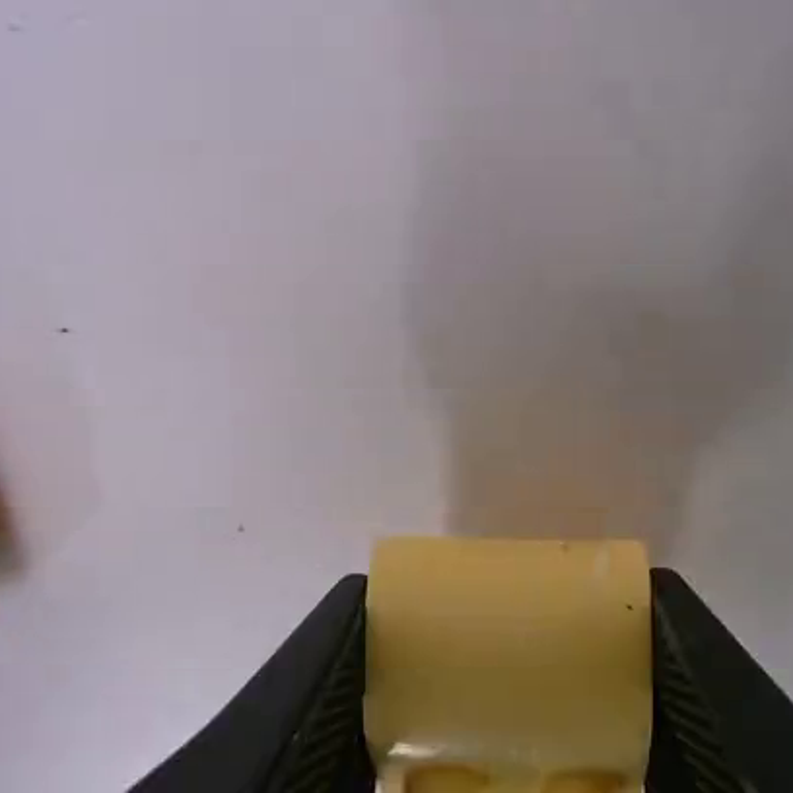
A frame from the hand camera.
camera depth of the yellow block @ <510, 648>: 8.4 cm
